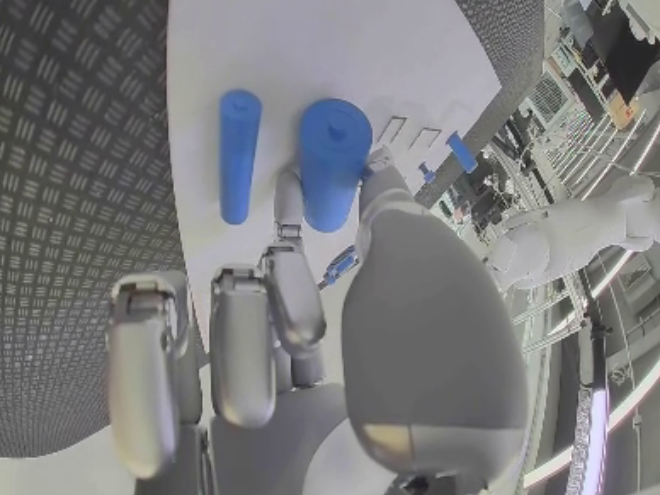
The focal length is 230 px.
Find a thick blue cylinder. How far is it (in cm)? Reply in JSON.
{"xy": [240, 111], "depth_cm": 6.6}
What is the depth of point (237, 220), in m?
0.102
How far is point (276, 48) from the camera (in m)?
0.068
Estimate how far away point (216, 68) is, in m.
0.062
